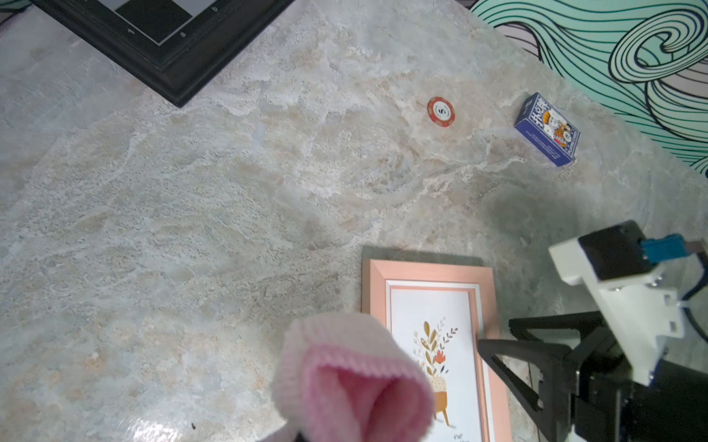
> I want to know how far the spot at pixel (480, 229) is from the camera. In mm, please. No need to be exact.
298
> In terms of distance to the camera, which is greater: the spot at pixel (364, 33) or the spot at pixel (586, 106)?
spot at pixel (586, 106)
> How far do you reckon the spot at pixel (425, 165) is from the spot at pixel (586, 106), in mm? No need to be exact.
359
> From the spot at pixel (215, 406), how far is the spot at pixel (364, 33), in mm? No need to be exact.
404
